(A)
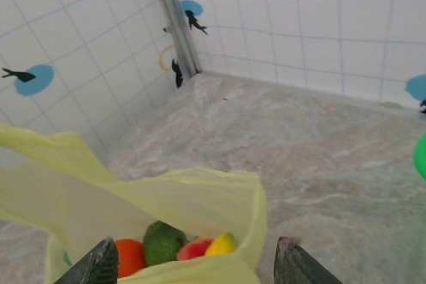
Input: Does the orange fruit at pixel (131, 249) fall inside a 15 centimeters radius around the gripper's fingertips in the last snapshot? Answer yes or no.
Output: no
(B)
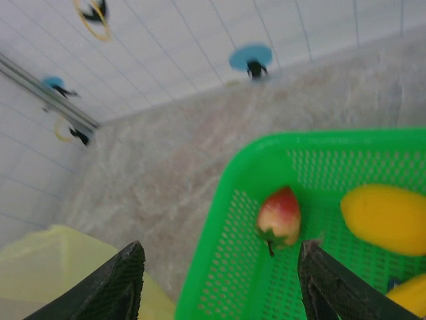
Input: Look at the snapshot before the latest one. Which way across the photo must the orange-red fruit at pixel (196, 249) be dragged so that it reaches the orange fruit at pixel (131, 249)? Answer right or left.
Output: left
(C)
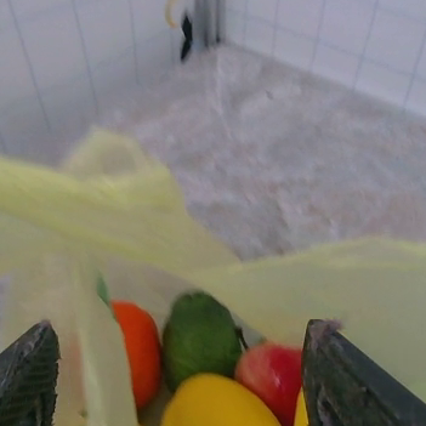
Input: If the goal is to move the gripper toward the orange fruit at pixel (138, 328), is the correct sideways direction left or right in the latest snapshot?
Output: left
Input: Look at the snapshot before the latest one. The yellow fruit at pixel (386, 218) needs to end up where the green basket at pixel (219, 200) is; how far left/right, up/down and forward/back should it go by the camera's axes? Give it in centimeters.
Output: 14.8 centimeters to the left, then 0.8 centimeters up, then 6.0 centimeters forward
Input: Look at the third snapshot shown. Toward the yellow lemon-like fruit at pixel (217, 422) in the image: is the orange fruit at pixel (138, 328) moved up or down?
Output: down
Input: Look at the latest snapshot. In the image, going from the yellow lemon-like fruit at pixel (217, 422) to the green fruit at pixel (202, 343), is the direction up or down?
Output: up
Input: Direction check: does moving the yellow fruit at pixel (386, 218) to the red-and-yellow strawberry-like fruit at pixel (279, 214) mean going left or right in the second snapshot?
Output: left
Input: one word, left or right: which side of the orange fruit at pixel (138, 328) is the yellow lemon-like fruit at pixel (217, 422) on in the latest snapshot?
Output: right
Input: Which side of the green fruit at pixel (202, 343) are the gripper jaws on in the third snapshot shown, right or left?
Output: left
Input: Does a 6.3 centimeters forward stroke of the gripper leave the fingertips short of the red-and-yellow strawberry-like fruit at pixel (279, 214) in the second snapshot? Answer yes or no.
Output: yes
